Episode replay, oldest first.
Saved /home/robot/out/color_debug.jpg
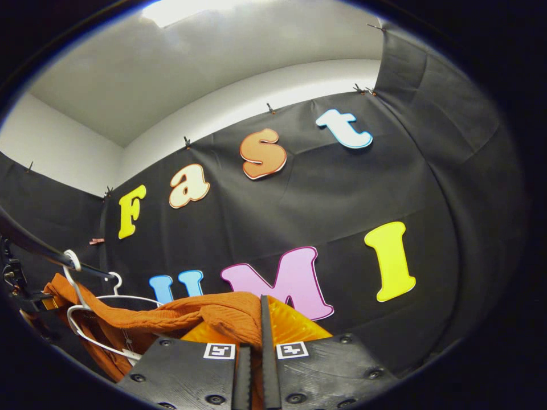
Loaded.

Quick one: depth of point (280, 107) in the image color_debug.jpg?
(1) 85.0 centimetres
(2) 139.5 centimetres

(1)

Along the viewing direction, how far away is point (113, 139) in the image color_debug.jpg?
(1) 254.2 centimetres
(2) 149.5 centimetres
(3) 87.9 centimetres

(2)

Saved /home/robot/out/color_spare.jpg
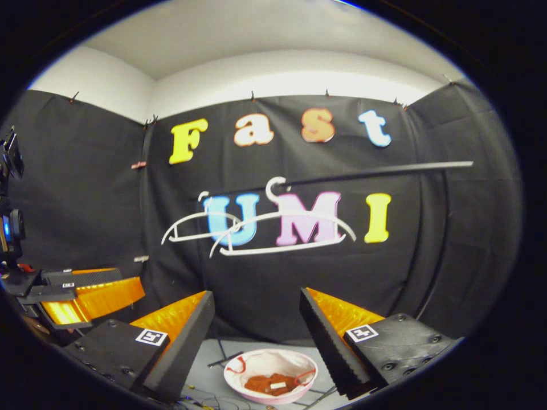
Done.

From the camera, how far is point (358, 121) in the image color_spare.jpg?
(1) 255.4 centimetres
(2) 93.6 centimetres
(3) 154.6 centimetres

(2)

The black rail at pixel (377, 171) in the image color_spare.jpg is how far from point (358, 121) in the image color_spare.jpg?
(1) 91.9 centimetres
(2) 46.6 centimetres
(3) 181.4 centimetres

(1)

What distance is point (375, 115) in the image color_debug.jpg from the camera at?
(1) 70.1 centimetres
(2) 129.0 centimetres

(1)

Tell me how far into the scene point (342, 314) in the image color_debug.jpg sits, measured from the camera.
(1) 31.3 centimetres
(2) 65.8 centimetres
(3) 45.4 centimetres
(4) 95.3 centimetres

(3)

